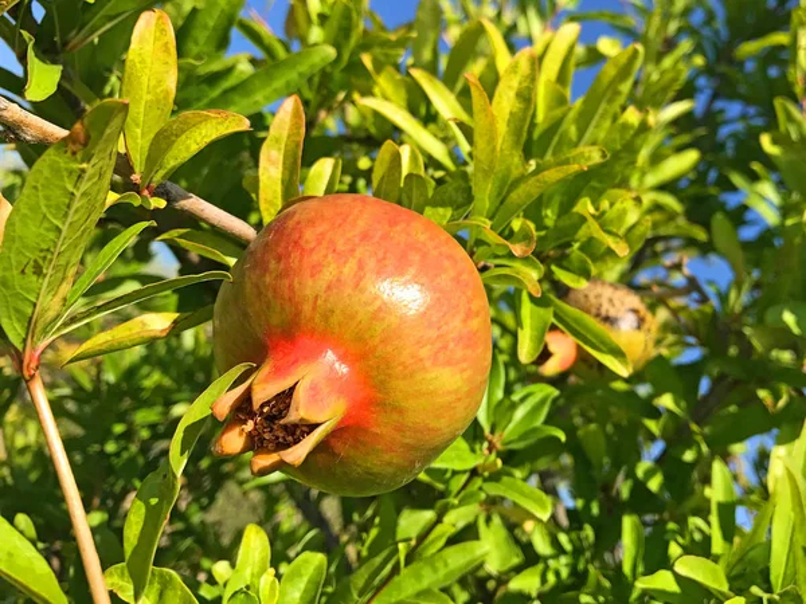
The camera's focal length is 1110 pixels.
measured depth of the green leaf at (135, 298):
29.3 centimetres
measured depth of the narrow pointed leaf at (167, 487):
29.8 centimetres
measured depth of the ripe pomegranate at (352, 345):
29.1 centimetres
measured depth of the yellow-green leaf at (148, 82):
30.9 centimetres
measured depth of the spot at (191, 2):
39.6 centimetres
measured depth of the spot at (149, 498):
30.6 centimetres
